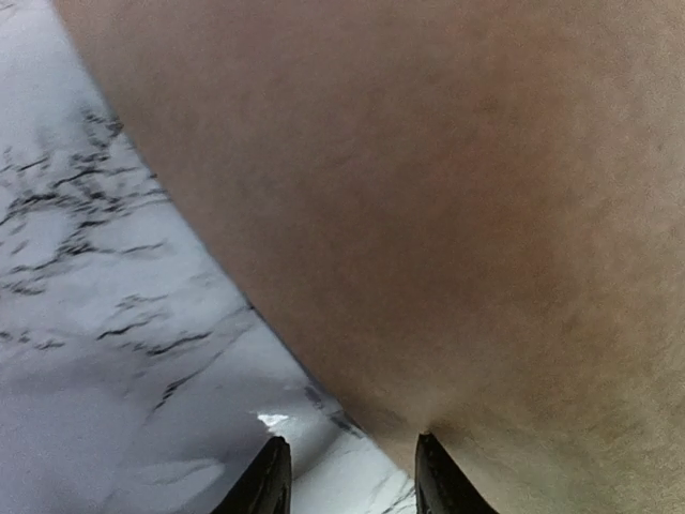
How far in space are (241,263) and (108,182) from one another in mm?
42

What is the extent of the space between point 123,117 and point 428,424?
0.369ft

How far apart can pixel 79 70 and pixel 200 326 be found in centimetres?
8.0

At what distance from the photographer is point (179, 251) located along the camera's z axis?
86mm

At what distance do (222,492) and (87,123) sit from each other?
0.11m

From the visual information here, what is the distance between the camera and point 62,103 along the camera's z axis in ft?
0.23

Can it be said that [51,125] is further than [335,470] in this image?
No

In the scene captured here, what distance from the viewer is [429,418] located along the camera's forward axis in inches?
3.30

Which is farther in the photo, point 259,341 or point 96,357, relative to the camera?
point 259,341

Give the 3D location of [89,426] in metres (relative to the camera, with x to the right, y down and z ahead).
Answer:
(-0.065, 0.040, 0.068)

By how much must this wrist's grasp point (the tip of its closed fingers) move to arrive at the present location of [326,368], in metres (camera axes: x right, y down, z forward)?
(-0.007, -0.025, 0.003)

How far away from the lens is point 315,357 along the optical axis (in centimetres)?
9.5

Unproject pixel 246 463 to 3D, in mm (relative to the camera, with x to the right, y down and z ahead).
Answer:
(-29, 57, 90)

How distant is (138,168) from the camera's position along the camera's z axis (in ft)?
0.27

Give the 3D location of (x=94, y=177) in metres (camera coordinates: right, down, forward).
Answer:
(-0.064, -0.022, 0.074)

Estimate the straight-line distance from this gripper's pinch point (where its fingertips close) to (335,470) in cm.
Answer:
2.0

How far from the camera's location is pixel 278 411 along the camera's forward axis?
9.7 centimetres

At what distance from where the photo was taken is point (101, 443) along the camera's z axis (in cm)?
6.9

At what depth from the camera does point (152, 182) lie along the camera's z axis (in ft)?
0.27

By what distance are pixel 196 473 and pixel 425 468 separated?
6.1cm

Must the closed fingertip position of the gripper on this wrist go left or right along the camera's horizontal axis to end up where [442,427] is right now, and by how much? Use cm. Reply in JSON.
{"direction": "right", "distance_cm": 2.3}

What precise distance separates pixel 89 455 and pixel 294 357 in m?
0.07

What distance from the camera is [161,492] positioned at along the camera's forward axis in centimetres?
7.5

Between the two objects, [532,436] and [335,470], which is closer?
[532,436]
